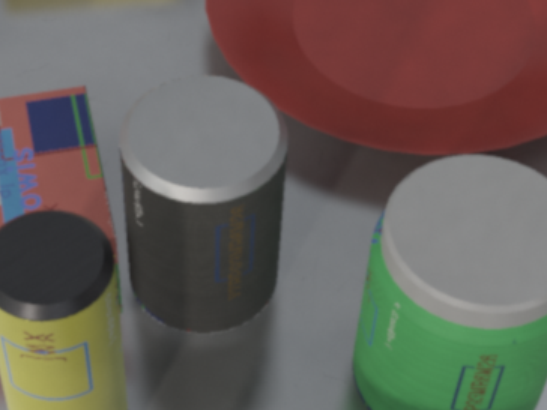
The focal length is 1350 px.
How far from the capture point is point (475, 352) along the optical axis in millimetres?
548

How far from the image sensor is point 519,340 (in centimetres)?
54.5

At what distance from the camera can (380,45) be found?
0.78m

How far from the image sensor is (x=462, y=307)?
53.3 centimetres

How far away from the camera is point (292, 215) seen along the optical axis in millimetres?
702

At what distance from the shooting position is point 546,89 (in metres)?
0.75

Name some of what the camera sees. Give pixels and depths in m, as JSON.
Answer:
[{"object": "jar", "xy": [466, 301], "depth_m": 0.532}, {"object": "can", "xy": [203, 201], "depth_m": 0.570}]

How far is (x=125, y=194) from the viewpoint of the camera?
60.3 cm
